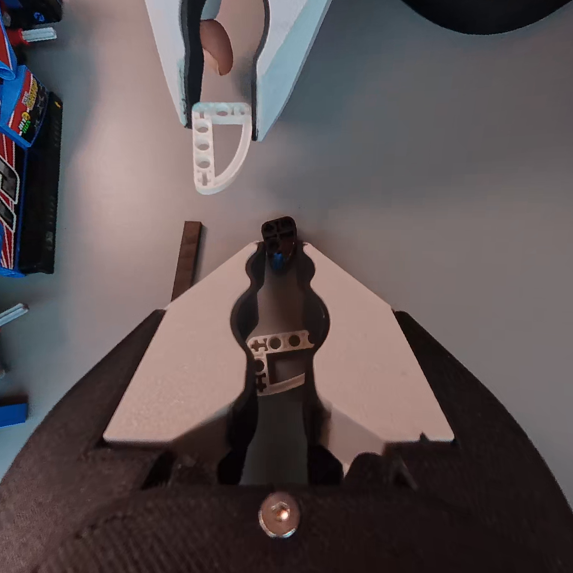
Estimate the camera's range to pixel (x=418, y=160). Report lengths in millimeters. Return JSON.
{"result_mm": 163}
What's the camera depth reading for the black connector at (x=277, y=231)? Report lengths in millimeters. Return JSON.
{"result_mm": 152}
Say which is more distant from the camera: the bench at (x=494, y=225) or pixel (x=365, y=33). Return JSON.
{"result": "pixel (x=365, y=33)"}
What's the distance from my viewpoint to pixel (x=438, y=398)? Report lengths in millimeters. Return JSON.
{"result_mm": 73}
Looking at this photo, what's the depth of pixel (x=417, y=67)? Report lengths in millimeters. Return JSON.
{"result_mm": 174}
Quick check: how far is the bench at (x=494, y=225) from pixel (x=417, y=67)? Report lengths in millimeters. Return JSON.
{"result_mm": 90}
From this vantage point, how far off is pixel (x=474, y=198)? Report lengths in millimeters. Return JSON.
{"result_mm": 158}
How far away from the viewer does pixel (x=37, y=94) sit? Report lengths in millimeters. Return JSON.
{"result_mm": 166}
